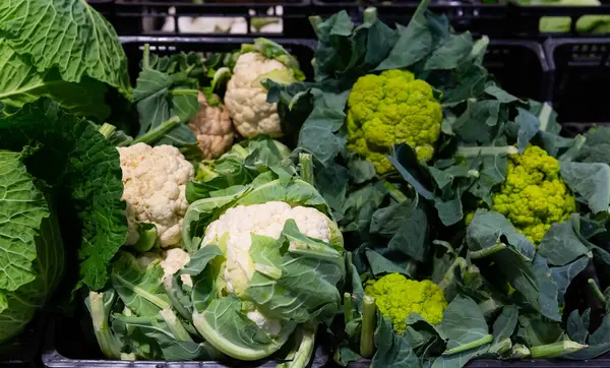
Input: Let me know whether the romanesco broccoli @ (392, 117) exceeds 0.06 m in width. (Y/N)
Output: Y
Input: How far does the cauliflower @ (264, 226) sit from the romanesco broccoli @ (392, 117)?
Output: 0.32 m
